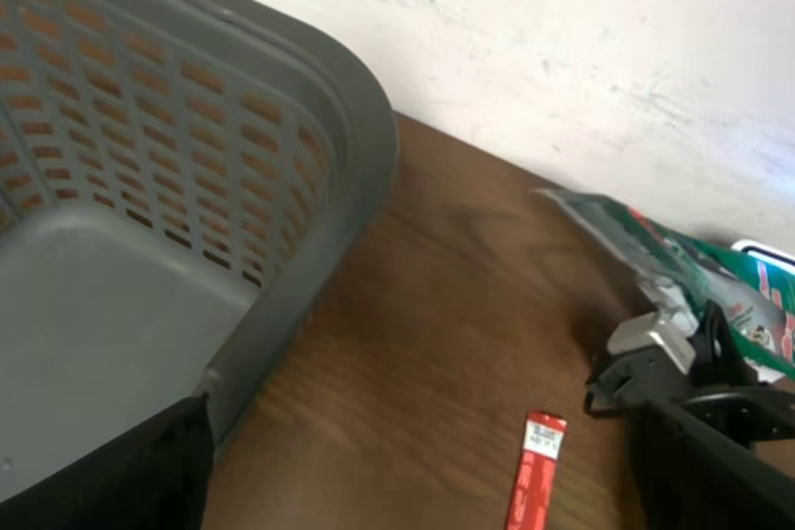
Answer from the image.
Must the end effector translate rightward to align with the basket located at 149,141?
nope
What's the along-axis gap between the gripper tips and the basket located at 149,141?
Looks like 257mm.
